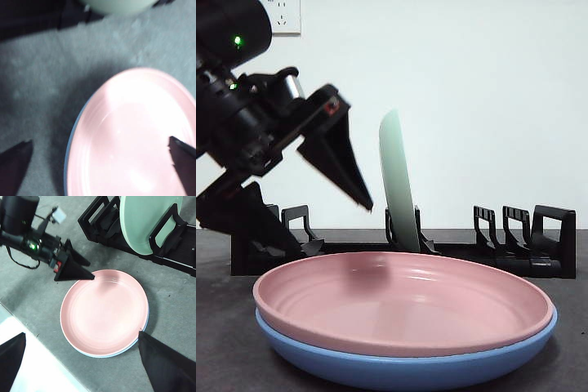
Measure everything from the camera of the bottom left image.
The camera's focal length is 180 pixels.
Give the up/down error between the gripper's forward axis and the white ledge at pixel (35, 375), measured in the wrist camera view.
[A] 0.267 metres up
[B] 0.267 metres down

[B]

Compute the distance along the gripper's forward axis from the finger tips to the white ledge at pixel (35, 375).
[A] 0.232 metres
[B] 0.146 metres

[A]

What's the lateral misalignment of the white ledge at pixel (35, 375) relative to the jaws?
[A] 0.109 metres to the left
[B] 0.109 metres to the right

[A]

